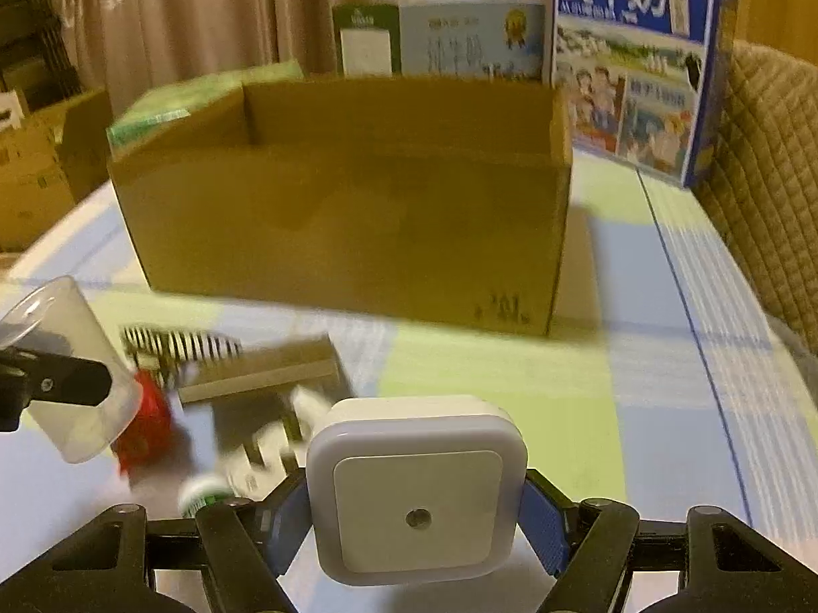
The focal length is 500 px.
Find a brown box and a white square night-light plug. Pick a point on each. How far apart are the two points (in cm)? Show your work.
Brown box: at (408, 198), depth ≈ 28.3 cm
White square night-light plug: at (415, 483), depth ≈ 12.5 cm
Gap across the image ≈ 12.5 cm
Depth gap = 28.3 - 12.5 = 15.8 cm
Distance = √(gap across the image² + depth gap²) = √(12.5² + 15.8²) = 20.1 cm
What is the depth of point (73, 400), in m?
0.159
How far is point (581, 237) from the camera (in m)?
0.440
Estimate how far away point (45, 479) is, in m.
0.250
